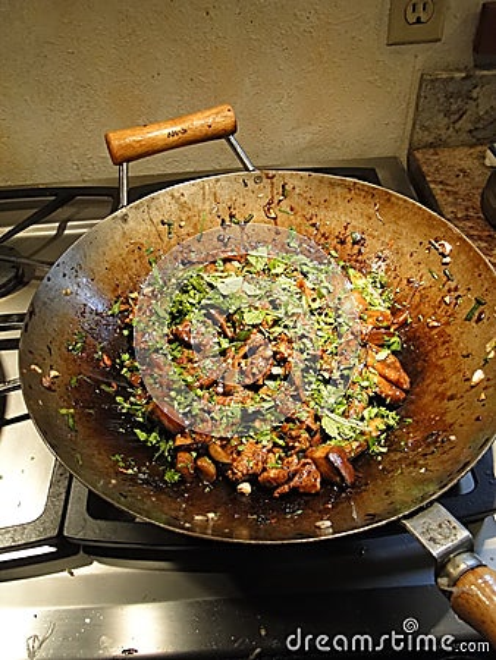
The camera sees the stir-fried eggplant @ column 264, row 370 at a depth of 80 cm.
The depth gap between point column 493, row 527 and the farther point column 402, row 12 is 18 cm.
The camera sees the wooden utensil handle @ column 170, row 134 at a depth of 84 cm.
